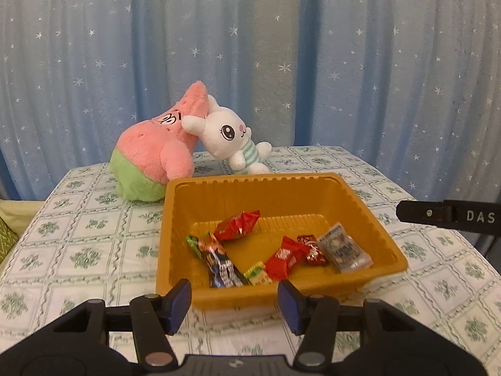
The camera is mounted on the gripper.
Question: Is the red foil packet at [237, 226] slimmer than 60 mm? (yes/no)
Answer: yes

Question: the move from the orange tray at [295, 204] to the red foil packet at [237, 226] in camera left/right, up/down, forward/back? Give it in millimetres.
Answer: left 92 mm, down 33 mm, back 59 mm

